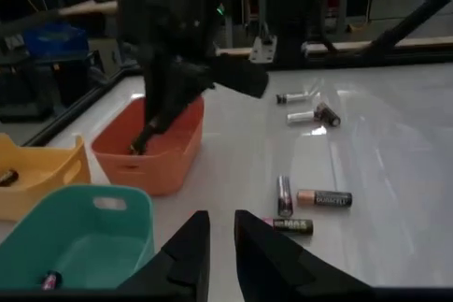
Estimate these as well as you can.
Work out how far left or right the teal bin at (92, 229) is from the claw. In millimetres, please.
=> left: 107
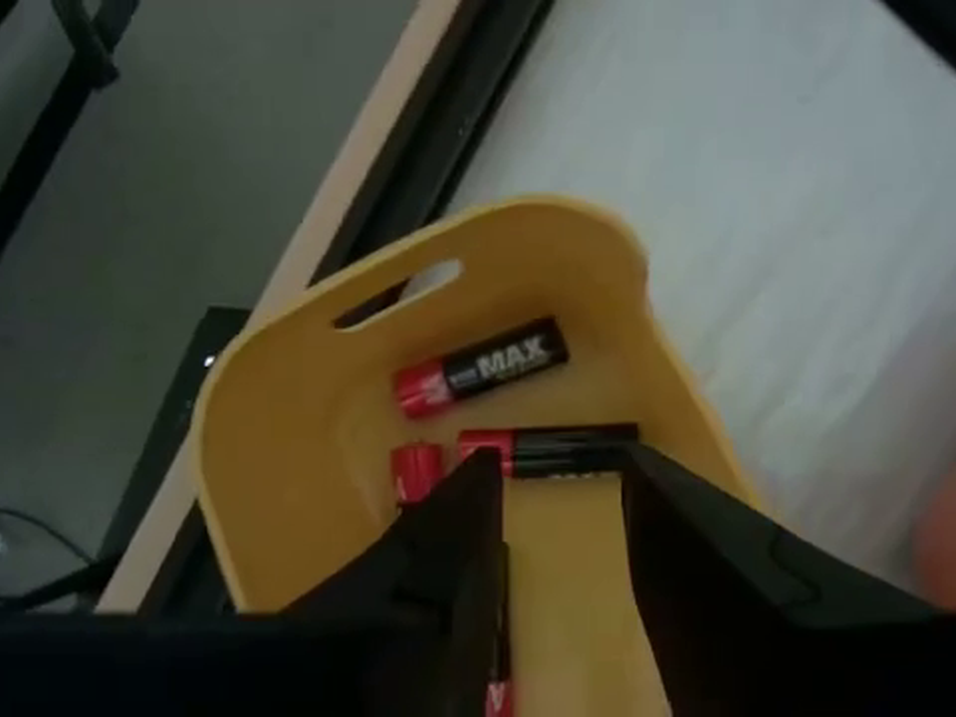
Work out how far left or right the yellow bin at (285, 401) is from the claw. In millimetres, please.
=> left: 63
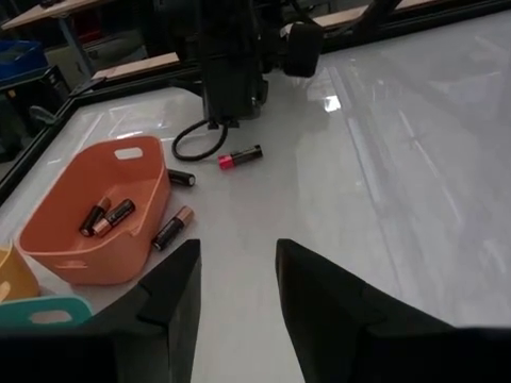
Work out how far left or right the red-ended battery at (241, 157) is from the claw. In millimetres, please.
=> right: 29
